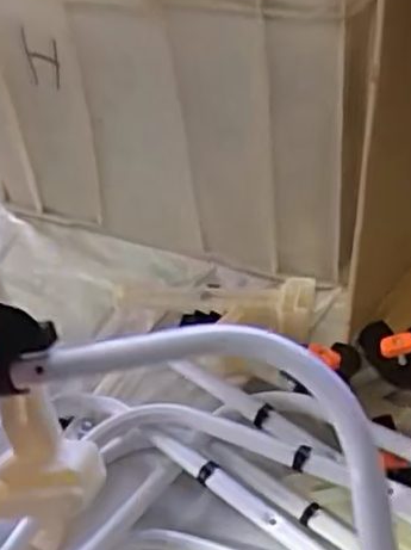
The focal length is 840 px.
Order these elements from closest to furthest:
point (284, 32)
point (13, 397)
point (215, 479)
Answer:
point (13, 397) < point (215, 479) < point (284, 32)

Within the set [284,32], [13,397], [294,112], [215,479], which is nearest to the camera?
[13,397]

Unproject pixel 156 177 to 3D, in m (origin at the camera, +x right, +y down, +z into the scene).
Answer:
(-0.053, -0.104, 0.921)

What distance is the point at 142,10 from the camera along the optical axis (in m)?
0.79

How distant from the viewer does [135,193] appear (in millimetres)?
951

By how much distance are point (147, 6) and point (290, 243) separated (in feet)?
0.90

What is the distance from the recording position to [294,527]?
2.033 ft

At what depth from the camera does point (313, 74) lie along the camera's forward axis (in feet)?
2.59

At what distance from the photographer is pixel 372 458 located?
385mm

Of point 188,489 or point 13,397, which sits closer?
point 13,397

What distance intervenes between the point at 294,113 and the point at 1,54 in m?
0.31

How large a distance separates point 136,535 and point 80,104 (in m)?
0.46

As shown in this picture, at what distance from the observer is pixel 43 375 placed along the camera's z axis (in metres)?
0.45

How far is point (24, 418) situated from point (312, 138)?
1.563ft

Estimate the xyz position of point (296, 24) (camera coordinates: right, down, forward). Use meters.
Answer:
(0.076, -0.210, 0.742)

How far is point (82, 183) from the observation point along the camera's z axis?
97.5cm

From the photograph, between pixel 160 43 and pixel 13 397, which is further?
pixel 160 43

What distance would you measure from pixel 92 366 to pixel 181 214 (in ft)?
1.70

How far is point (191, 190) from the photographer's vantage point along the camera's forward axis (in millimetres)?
911

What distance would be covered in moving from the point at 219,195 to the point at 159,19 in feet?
0.63

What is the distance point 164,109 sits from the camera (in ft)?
2.79

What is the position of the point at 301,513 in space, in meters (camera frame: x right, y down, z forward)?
(0.076, 0.188, 0.656)

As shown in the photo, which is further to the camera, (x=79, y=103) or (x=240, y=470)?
(x=79, y=103)
